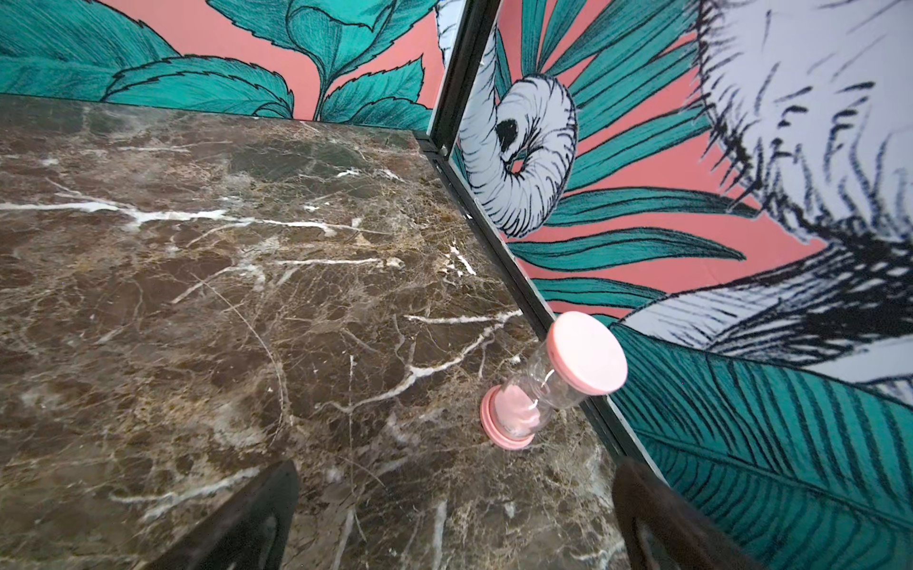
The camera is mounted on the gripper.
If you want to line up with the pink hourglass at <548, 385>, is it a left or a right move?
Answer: Right.
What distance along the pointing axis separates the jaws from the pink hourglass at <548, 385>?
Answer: About 3.0 in.
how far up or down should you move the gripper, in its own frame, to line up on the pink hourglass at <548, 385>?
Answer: Down 1.3 in.
